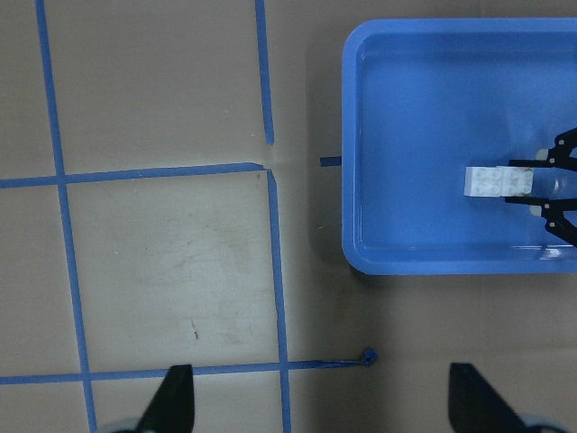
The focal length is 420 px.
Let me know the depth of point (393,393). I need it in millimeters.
Roughly 505 mm.

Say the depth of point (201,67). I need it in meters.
Roughly 0.460 m.

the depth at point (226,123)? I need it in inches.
Roughly 18.4 in.

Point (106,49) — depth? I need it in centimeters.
Roughly 45.9 cm.

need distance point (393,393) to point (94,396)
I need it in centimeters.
Roughly 36.4 cm.

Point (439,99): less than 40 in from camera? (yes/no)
Yes.

